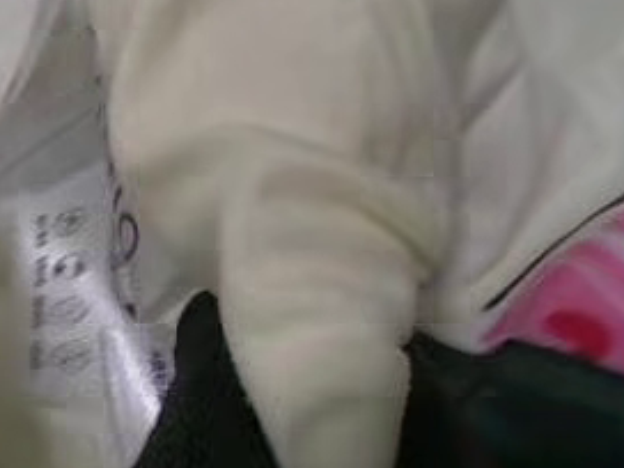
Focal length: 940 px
depth from camera for the point at <242, 400>
Measure in inches. Answer: 2.6 inches or so.
Give the depth of the white care label near <65, 294> relative to the camera. Measure in inches. Answer: Maybe 4.9 inches.
Which object has the greater depth, the point at <118, 264> or the point at <182, 60>? Answer: The point at <118, 264> sits farther back.
How far off is the point at <92, 239> from whoever took this picture? Measure in inches. Answer: It's about 5.0 inches away.
Is the point at <294, 441> at less than 2 inches from the camera? Answer: No.
